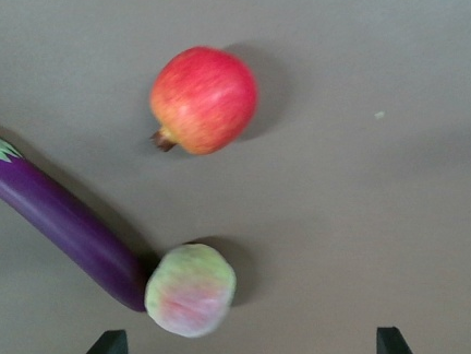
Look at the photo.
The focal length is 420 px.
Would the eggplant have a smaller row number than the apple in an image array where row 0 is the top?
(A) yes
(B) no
(B) no

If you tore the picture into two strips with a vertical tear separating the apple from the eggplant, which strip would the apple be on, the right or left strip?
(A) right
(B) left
(A) right

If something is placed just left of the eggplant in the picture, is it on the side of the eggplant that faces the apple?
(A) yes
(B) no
(B) no

